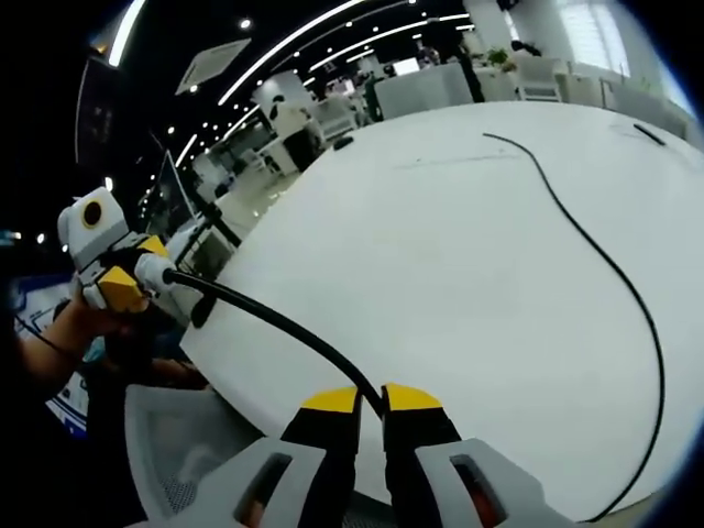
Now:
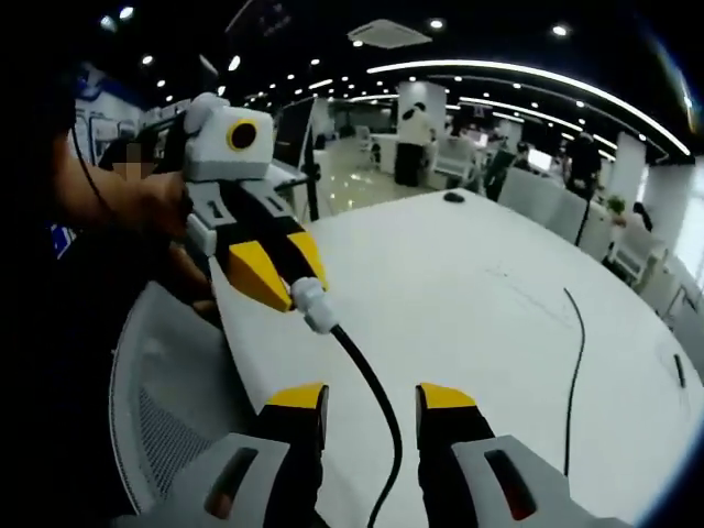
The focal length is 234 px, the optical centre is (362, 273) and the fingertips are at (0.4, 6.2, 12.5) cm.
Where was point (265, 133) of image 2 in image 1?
[110, 198]
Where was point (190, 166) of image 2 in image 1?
[78, 259]
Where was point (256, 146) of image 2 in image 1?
[106, 213]
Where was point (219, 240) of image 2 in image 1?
[98, 287]
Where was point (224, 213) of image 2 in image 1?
[103, 268]
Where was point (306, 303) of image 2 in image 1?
[142, 272]
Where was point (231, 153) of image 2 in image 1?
[92, 231]
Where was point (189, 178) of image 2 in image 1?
[83, 269]
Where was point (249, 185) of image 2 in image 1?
[118, 245]
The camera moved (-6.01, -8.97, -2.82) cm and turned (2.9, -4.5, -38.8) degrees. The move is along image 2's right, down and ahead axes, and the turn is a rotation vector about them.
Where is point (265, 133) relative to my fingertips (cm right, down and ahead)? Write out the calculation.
Match in image 1: (110, 198)
Lens distortion: too large to triangulate
Depth by eye ≈ 17.1 cm
Right of the camera ≈ -8.8 cm
Down from the camera ≈ -12.8 cm
From the fingertips = (right, down, depth) - fingertips = (-8.8, -12.8, 17.1) - (0.4, 6.2, 12.5) = (-9.2, -19.0, 4.6) cm
If I closed now, would that point be between the fingertips? no
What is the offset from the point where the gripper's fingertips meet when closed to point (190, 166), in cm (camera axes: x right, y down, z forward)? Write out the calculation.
Match in image 1: (78, 259)
Lens distortion: too large to triangulate
Depth by eye ≈ 13.8 cm
Right of the camera ≈ -14.1 cm
Down from the camera ≈ -8.8 cm
From the fingertips = (right, down, depth) - fingertips = (-14.1, -8.8, 13.8) - (0.4, 6.2, 12.5) = (-14.5, -15.0, 1.3) cm
If I closed now, would that point be between the fingertips? no
